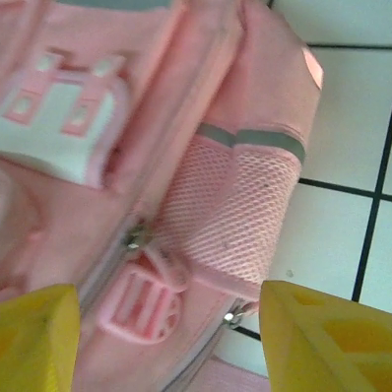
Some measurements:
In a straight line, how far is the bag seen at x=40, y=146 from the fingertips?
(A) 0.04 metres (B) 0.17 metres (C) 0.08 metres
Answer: B
